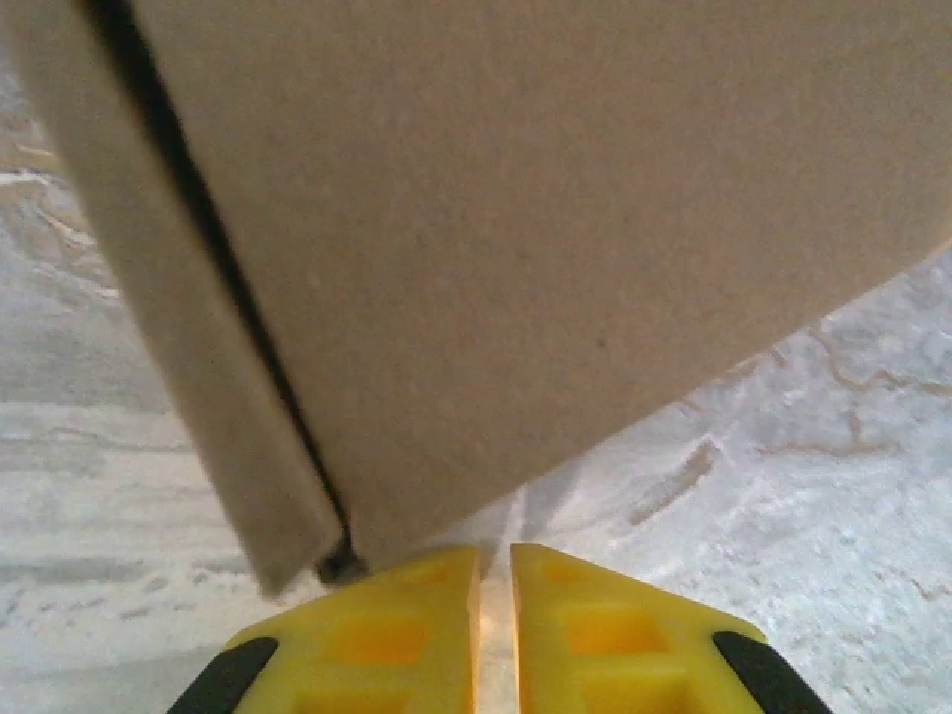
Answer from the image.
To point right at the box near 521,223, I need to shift zero centimetres right and five centimetres up.
